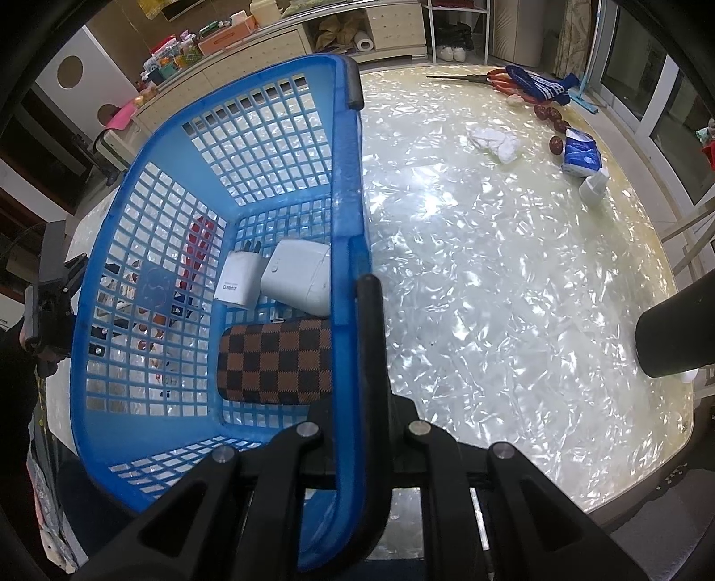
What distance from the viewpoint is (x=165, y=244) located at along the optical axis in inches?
6.98

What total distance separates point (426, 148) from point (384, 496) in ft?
0.983

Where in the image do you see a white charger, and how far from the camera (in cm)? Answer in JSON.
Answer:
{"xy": [237, 280], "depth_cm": 21.3}

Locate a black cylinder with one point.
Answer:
(674, 331)

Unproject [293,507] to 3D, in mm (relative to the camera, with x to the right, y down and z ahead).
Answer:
(-16, 47, 50)

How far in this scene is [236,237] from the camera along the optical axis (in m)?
0.259

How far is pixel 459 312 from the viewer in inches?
7.84

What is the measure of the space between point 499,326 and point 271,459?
0.183 meters

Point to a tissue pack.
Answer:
[581, 154]

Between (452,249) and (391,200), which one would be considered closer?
(452,249)

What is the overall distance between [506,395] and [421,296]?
0.102 m

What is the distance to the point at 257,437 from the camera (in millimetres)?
192

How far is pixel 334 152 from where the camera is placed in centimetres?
9.0

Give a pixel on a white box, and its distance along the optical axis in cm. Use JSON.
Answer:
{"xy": [297, 278], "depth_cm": 19.4}

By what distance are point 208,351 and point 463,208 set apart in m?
0.261

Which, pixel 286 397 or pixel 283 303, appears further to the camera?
pixel 283 303

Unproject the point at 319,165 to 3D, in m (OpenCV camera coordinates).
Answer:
(-0.037, -0.128, 0.227)

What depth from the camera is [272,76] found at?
0.453 ft

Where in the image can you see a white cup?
[592, 187]

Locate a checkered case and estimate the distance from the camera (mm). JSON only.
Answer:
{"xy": [275, 362], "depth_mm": 190}

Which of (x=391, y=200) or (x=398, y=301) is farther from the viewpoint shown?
(x=391, y=200)

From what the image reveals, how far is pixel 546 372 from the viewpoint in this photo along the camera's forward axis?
6.71 inches

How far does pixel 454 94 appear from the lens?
0.910 feet
